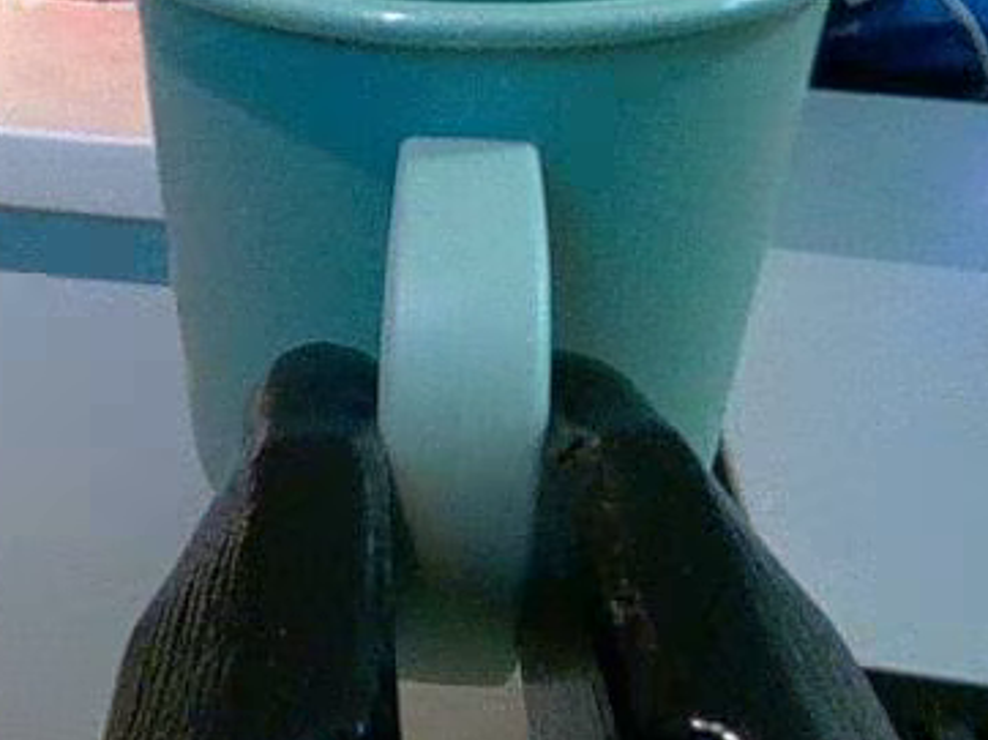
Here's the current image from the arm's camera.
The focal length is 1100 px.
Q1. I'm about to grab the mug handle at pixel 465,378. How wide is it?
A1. Maybe 0.012 m.

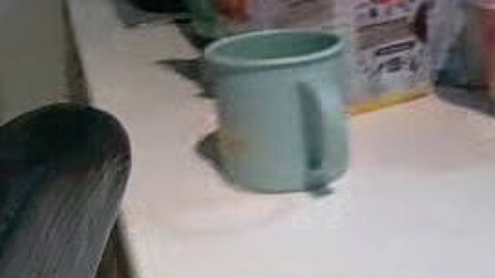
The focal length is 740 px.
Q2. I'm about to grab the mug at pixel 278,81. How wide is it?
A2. Maybe 0.071 m.

